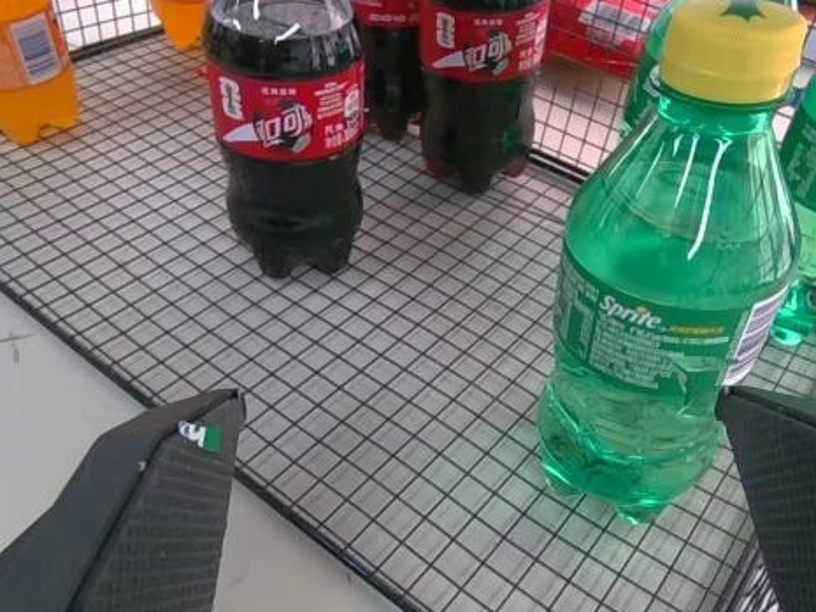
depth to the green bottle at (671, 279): 16.9cm
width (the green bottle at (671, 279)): 5.9cm
